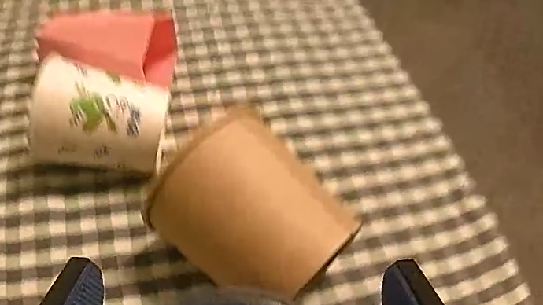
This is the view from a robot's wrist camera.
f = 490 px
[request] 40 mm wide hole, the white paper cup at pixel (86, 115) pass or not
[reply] No.
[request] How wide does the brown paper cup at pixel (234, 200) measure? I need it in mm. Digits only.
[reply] 88
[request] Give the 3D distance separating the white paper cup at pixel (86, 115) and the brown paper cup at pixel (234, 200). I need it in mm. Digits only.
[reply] 110
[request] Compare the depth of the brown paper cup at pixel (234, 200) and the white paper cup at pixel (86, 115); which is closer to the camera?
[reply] brown paper cup
